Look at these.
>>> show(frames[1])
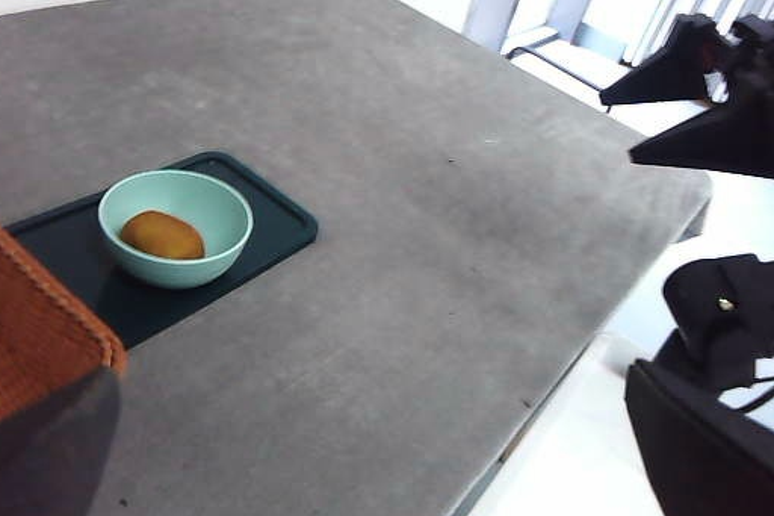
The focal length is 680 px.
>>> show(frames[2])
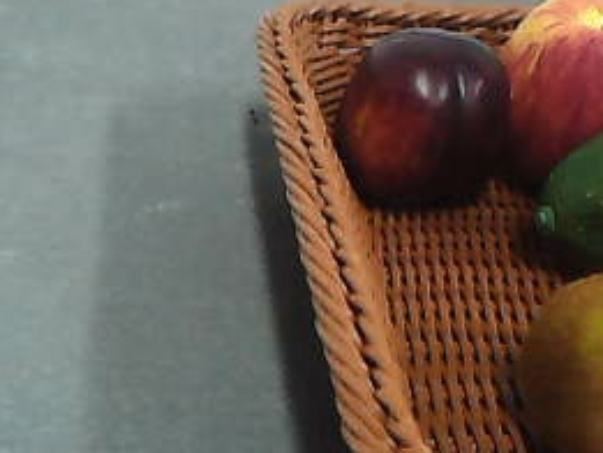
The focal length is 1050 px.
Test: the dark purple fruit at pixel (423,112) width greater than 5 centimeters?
Yes.
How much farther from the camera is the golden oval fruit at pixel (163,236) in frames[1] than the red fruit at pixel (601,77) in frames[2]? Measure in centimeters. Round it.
18 centimeters.
